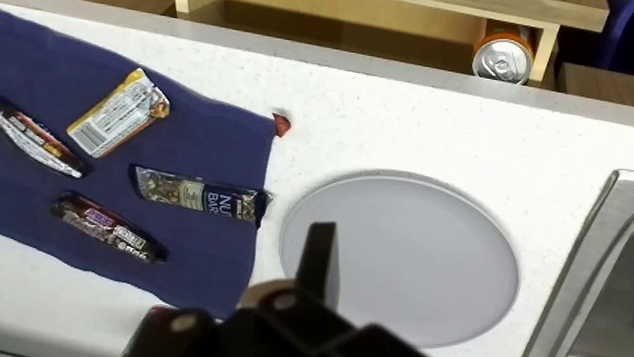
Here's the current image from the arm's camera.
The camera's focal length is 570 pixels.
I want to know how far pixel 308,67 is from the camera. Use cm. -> Roughly 51.5 cm.
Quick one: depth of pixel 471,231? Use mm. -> Roughly 566 mm.
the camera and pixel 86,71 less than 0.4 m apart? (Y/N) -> N.
